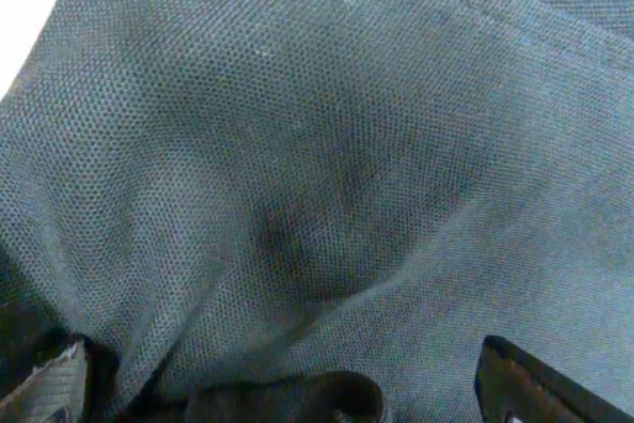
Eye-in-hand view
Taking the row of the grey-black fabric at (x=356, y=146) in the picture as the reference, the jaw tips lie below it.
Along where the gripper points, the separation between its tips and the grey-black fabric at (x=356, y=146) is 2.5 cm.
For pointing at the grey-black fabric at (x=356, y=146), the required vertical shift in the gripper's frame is up.
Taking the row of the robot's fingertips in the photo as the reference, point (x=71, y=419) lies below it.
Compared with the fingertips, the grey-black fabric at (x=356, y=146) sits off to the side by 1.6 cm to the right.
